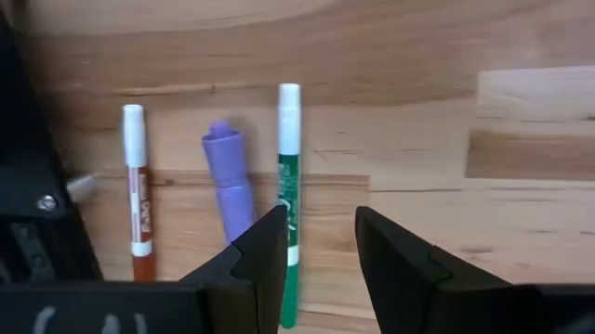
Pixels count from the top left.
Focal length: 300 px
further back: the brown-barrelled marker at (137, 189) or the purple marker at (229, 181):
brown-barrelled marker
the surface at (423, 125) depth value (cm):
12.6
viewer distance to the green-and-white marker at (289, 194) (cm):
14.0
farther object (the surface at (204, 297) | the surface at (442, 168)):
surface at (442, 168)
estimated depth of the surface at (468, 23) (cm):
10.9
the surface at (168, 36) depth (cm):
13.4
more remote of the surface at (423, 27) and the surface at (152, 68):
surface at (152, 68)
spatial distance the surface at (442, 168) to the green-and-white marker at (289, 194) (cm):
6.9
